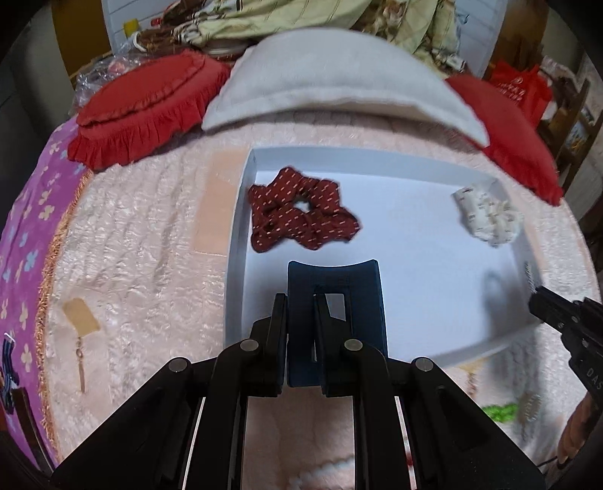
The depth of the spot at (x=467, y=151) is 289 mm.
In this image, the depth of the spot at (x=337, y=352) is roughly 74 mm.
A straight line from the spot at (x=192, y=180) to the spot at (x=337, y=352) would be 232 mm long.
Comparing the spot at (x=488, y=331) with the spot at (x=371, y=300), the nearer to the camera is the spot at (x=371, y=300).
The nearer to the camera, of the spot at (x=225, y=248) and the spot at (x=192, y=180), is the spot at (x=225, y=248).
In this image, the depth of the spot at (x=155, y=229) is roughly 204 mm.
